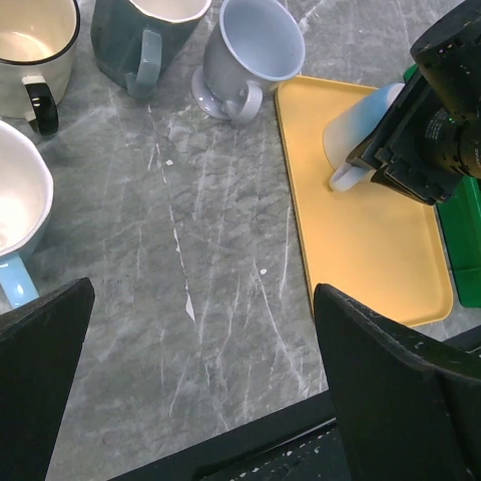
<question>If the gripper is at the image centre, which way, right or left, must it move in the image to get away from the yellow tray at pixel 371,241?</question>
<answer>Left.</answer>
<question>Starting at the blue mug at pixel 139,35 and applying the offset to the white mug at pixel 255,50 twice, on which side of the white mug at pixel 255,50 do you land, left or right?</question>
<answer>Right.</answer>
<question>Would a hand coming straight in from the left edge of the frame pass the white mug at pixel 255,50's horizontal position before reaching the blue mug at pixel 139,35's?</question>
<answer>No.</answer>
